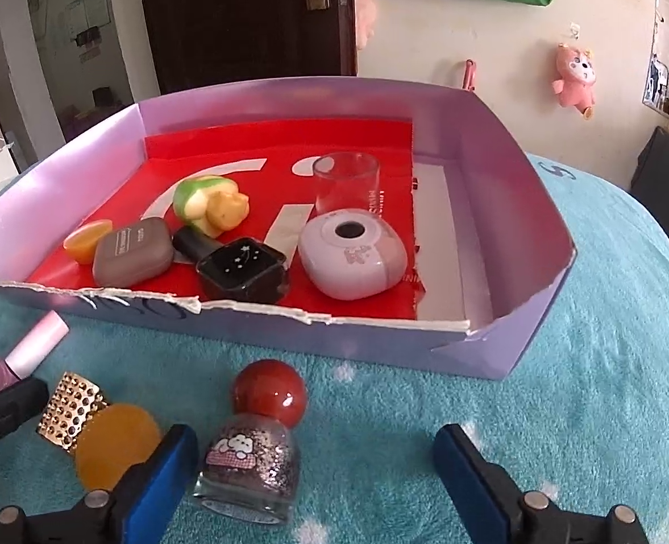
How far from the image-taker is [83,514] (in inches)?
1.91

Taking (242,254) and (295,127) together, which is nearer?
(242,254)

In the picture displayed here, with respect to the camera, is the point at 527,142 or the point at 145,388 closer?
the point at 145,388

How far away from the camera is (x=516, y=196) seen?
0.458ft

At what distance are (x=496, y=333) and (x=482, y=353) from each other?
1.3 centimetres

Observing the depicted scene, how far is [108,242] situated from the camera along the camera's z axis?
0.176m

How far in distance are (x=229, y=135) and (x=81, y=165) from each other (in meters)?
0.136

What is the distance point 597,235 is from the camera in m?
0.217

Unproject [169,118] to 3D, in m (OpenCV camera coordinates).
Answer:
(-0.158, -0.160, 0.297)

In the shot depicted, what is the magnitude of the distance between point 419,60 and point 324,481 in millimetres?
1239

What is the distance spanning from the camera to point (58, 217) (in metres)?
0.216

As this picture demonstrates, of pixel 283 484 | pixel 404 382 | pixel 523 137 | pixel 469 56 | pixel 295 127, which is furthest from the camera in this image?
pixel 523 137

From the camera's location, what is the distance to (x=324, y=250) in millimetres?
152

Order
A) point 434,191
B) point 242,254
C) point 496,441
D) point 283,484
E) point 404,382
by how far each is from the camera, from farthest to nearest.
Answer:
point 434,191
point 242,254
point 404,382
point 496,441
point 283,484

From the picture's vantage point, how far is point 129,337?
15.0 centimetres

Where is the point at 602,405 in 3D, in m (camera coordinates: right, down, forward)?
(0.124, 0.053, 0.115)

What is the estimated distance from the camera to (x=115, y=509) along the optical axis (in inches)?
2.11

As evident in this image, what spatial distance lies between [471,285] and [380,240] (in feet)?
0.186

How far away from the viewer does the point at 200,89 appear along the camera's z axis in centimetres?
27.7

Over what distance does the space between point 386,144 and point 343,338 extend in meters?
0.212

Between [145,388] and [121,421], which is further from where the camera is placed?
[145,388]

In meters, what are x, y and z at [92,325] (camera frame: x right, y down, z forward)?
(-0.132, 0.024, 0.156)

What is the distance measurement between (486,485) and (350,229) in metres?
0.120
